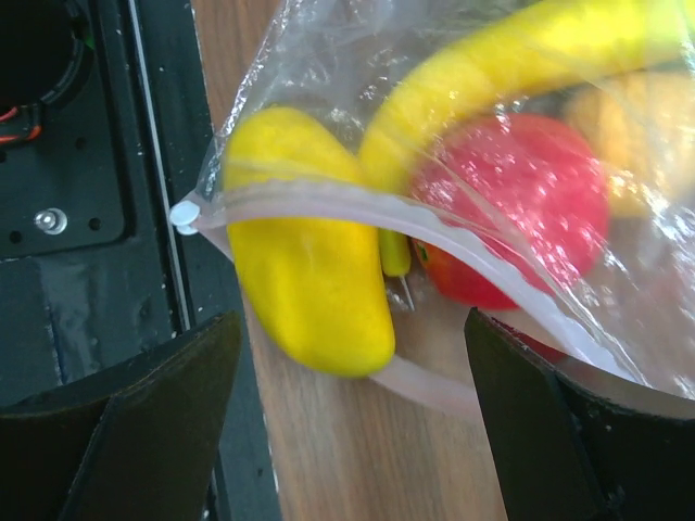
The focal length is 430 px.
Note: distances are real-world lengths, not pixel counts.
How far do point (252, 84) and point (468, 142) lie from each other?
0.117 metres

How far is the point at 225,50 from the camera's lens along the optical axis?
0.219 m

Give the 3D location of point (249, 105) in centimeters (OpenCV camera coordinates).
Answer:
(-5.5, -8.3, 21.8)

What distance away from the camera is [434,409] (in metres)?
0.223

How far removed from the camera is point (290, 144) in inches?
6.74

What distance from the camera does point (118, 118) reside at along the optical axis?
0.217 meters

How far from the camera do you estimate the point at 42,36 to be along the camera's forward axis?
0.612 ft

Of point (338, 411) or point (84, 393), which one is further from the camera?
point (338, 411)

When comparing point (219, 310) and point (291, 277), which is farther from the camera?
point (219, 310)

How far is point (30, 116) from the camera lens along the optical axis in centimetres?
20.7

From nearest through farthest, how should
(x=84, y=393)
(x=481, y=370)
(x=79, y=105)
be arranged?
(x=84, y=393) < (x=481, y=370) < (x=79, y=105)

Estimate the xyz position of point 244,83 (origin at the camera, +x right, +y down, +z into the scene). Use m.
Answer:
(-0.057, -0.095, 0.219)

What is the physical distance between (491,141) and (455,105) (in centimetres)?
2.1

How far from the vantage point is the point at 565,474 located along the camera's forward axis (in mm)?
79

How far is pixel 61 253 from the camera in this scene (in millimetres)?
217

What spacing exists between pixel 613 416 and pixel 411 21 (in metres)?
0.210

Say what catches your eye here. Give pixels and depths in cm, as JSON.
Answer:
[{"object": "banana", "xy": [510, 65], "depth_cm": 17.8}, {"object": "red fruit", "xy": [510, 207], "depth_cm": 17.0}]

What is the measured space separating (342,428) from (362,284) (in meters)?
0.092
